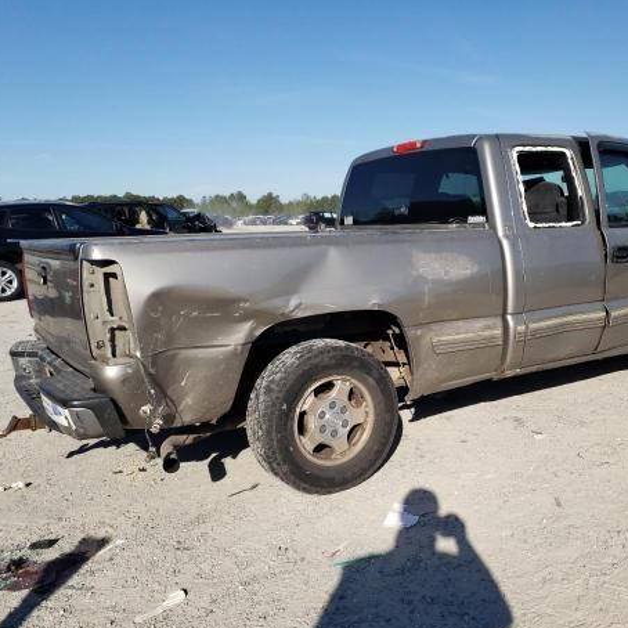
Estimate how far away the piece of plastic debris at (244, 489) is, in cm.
336.0
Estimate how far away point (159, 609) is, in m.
2.38
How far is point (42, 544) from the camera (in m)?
2.83
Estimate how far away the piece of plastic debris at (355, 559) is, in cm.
265.4
